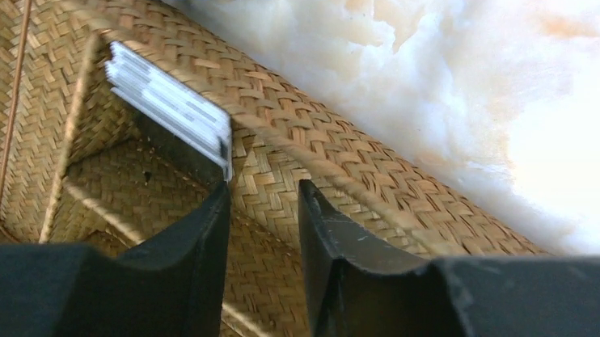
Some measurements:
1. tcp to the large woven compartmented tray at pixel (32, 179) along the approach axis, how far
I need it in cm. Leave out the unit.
7.3
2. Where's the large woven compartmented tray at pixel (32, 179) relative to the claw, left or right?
left
